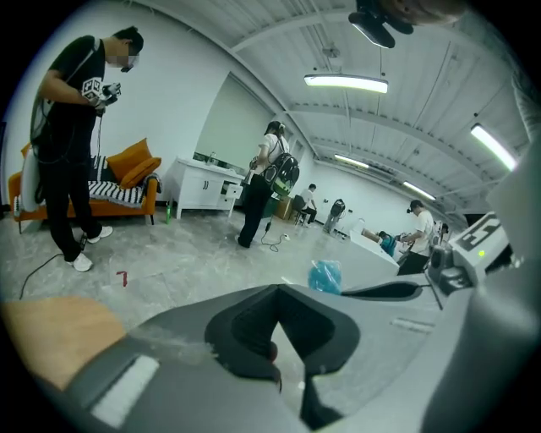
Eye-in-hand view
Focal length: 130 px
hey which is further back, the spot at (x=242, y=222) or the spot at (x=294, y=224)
spot at (x=294, y=224)
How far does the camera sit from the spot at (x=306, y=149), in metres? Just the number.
4.14
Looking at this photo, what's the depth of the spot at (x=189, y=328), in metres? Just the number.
0.06
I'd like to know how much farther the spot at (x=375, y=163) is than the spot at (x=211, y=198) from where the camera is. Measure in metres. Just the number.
1.50
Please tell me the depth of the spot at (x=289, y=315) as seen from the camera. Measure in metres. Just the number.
0.09
